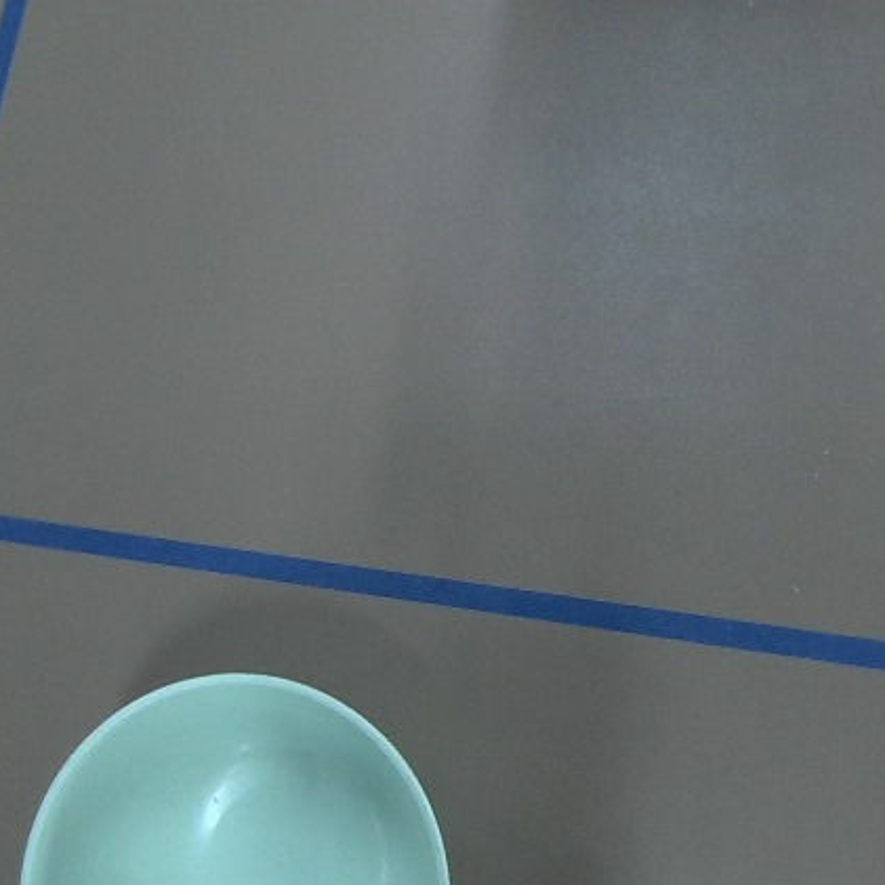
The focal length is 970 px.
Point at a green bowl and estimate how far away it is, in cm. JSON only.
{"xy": [236, 846], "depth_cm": 34.2}
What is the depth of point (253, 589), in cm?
36.4
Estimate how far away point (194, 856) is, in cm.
34.0
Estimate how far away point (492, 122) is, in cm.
38.1
